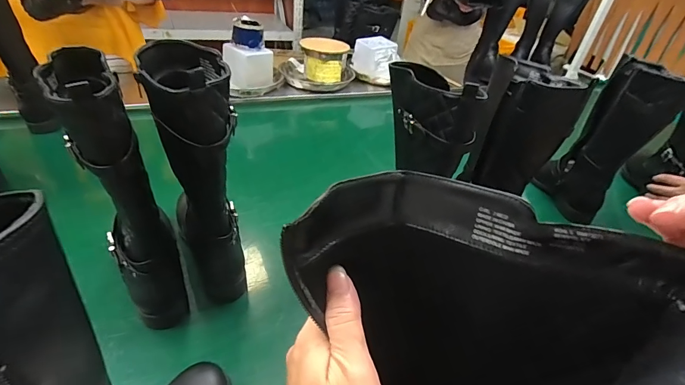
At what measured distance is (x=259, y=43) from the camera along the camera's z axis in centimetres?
103.3

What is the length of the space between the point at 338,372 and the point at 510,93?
51.5cm

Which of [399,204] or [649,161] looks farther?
[649,161]

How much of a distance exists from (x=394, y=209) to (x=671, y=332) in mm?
163

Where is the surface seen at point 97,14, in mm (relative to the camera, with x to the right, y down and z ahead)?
(-689, -503, 1043)

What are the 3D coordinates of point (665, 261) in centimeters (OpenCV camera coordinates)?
(17.5, 3.8, 20.0)

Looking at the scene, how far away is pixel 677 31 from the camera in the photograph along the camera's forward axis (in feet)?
4.405

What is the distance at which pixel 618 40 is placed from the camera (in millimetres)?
1520

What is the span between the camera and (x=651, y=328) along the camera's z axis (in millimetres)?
205

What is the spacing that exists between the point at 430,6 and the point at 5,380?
1.645 metres

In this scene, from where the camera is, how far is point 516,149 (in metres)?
0.583

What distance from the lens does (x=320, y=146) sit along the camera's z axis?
1009mm

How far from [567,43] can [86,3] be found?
6.365ft

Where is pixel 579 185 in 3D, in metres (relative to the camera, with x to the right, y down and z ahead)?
(0.500, -0.014, 0.779)

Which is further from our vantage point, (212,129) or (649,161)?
(649,161)

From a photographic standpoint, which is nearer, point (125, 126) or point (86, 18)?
point (125, 126)

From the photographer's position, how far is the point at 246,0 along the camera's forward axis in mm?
2569

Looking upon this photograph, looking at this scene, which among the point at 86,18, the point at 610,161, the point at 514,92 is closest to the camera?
the point at 514,92

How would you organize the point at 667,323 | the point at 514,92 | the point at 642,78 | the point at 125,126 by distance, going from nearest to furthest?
the point at 667,323 < the point at 125,126 < the point at 514,92 < the point at 642,78

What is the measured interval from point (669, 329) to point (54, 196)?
1.162 meters

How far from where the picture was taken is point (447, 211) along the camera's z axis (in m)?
0.232

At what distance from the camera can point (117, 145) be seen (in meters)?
0.338

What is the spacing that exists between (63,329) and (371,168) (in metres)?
0.763
